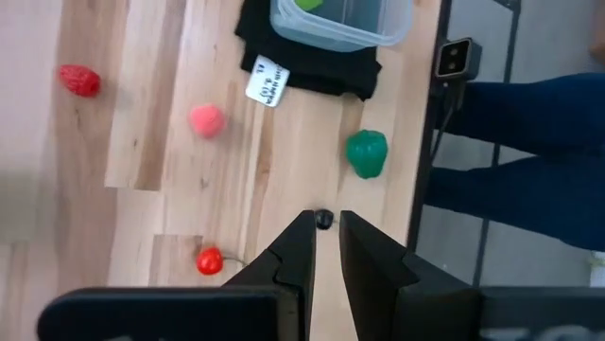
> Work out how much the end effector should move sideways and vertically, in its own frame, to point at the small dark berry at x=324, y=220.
Right: 1 centimeter, down: 11 centimeters
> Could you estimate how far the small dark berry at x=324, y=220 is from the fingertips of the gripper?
Roughly 24 centimeters
